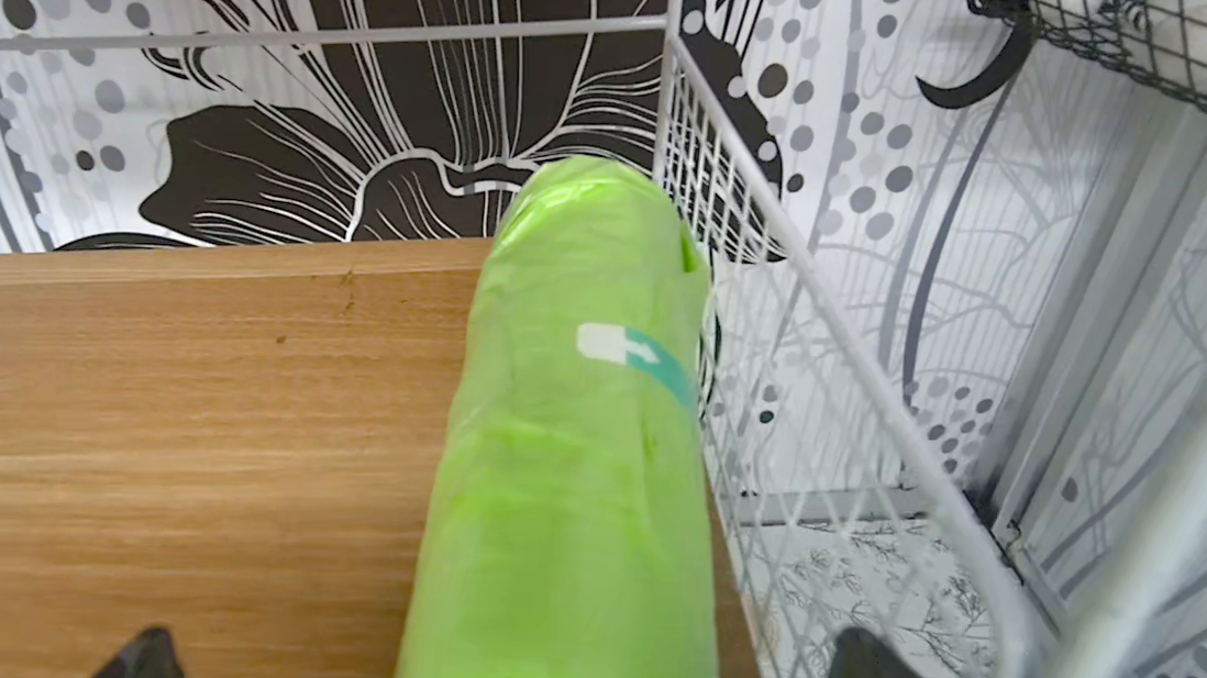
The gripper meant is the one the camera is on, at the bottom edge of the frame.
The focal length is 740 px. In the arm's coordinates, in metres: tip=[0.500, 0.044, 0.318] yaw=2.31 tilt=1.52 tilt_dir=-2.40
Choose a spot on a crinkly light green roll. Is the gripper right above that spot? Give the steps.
Crinkly light green roll: at (553, 535)
Going straight down, the gripper lands at: (507, 668)
Gap right in the image ≈ 0.006 m
Gap up in the image ≈ 0.016 m
Image right, in the arm's axes = (cos(yaw), sin(yaw)) = (cos(2.31), sin(2.31)) = (-0.674, 0.739)
Image up, in the arm's axes = (-sin(yaw), cos(yaw)) = (-0.739, -0.674)
Move = gap right · image right + gap up · image up = 0.006 · (-0.674, 0.739) + 0.016 · (-0.739, -0.674) = (-0.016, -0.006) m
Goal = tip + move = (0.500, 0.044) + (-0.016, -0.006) = (0.484, 0.038) m
Length of the move = √((-0.016)² + (-0.006)²) = 0.017 m
Lined up (within 0.02 m)? 0.017 < 0.02, so yes
